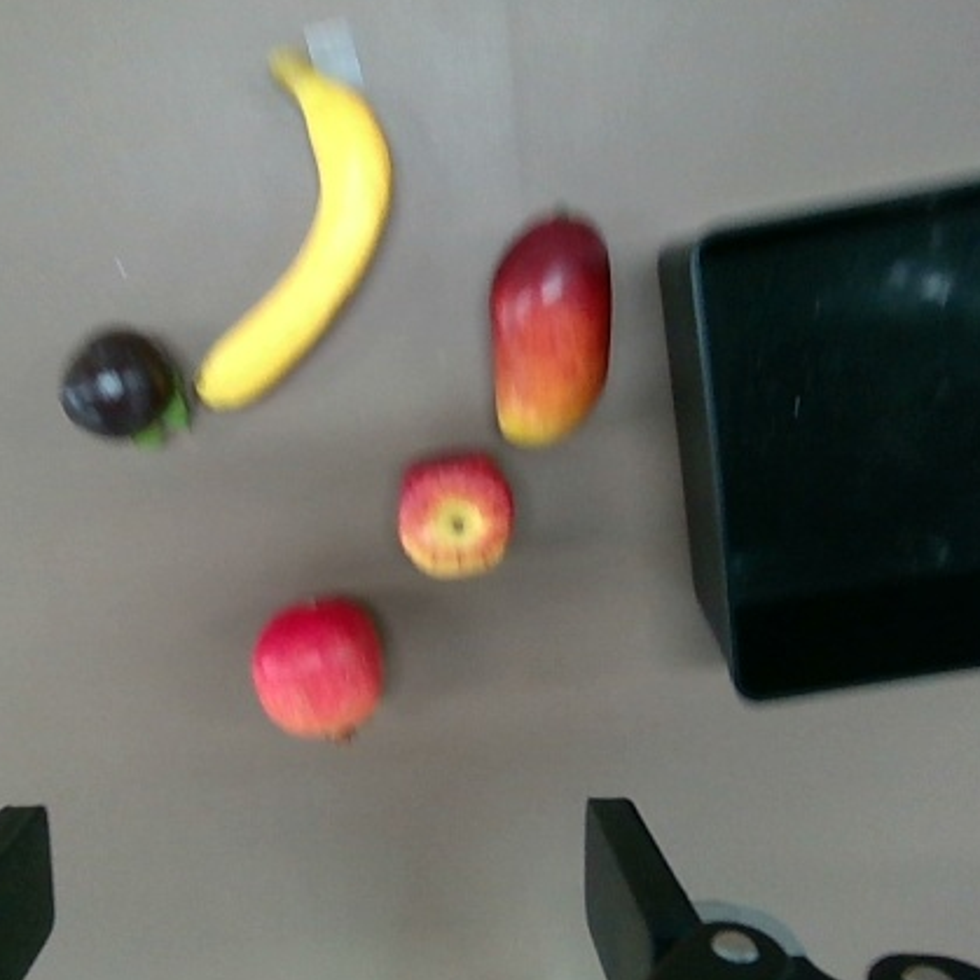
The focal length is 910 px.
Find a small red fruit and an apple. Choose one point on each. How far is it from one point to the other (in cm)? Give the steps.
Small red fruit: pixel (319, 656), depth ~ 50.3 cm
Apple: pixel (454, 518), depth ~ 48.0 cm
Gap in the image plane ~ 10.7 cm
Depth gap = 50.3 - 48.0 = 2.3 cm
Distance = sqrt(gap in the image plane**2 + depth gap**2) = sqrt(10.7**2 + 2.3**2) = 10.9 cm
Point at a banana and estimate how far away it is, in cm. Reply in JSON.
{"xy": [263, 347], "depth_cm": 48.2}
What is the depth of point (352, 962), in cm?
63.4
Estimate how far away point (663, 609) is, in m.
0.553
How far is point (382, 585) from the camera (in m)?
0.555
